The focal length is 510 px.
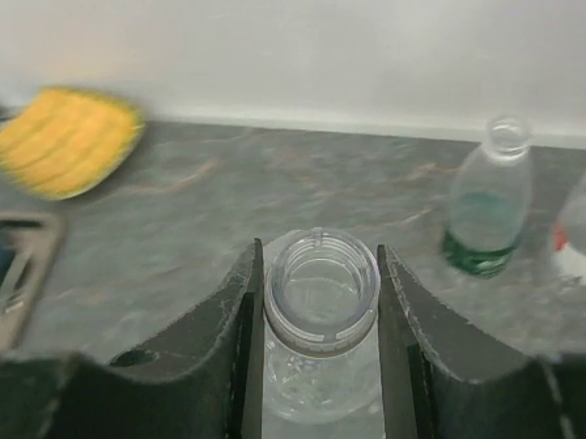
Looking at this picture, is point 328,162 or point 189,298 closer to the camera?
point 189,298

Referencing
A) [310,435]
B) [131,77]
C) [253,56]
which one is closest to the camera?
[310,435]

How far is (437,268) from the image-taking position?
541 millimetres

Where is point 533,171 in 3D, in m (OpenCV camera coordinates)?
(0.286, -0.056, 0.585)

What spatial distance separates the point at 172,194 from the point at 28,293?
194 mm

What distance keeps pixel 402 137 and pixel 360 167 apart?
7.0 centimetres

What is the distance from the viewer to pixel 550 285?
503mm

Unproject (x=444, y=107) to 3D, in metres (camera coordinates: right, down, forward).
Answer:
(0.192, -0.142, 0.631)

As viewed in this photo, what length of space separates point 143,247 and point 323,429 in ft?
0.97

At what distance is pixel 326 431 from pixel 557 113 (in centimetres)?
45.4

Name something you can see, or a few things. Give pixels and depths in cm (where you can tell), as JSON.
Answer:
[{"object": "clear bottle", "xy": [321, 292]}, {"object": "open green-labelled bottle", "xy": [485, 201], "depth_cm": 39.0}]

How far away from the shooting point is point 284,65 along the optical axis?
0.63m

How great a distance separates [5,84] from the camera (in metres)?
0.78

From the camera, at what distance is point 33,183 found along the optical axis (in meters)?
0.66

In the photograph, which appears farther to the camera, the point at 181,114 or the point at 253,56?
the point at 181,114

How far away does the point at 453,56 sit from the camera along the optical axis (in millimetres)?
562

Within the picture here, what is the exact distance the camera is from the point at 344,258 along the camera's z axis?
13.4cm

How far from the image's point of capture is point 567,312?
0.49 metres
